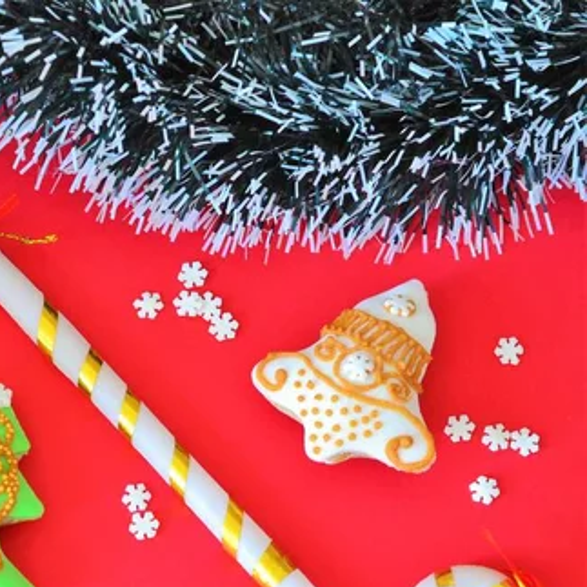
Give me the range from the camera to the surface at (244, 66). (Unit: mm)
The camera is 501 mm from the surface at (244, 66).
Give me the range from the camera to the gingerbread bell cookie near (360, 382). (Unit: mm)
The camera is 545 mm from the gingerbread bell cookie near (360, 382).
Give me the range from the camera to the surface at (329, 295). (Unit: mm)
The camera is 574 mm from the surface at (329, 295).
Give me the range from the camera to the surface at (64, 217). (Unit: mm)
The camera is 577 mm from the surface at (64, 217).
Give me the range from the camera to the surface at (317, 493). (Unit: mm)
The camera is 563 mm from the surface at (317, 493).
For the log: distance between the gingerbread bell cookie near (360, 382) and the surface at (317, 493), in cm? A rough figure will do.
Around 4 cm.
